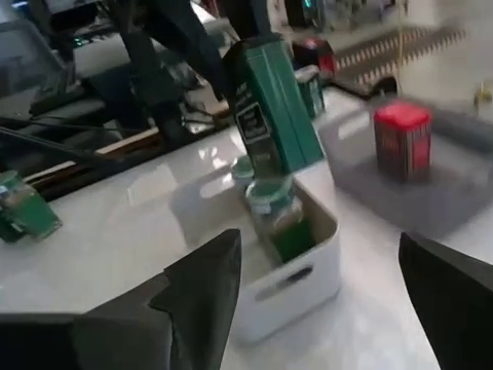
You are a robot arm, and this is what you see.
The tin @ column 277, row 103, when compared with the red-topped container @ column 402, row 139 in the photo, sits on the left.
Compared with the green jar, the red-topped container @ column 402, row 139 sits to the right in the photo.
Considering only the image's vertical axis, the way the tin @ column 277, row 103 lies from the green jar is up.
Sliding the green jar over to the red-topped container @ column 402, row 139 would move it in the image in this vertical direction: up.
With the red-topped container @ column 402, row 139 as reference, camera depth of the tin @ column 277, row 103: closer.
